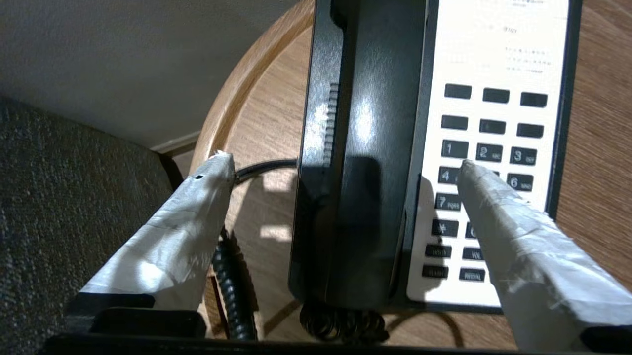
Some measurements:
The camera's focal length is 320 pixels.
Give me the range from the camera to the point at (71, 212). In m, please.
0.356 m
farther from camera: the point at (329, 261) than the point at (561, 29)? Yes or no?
No
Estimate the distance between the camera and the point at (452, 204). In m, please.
0.193 m
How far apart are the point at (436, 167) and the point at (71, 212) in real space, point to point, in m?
0.386 m
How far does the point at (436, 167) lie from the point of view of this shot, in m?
0.194 m
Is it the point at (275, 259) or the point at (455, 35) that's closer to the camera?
The point at (455, 35)
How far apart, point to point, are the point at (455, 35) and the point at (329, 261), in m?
0.153 m
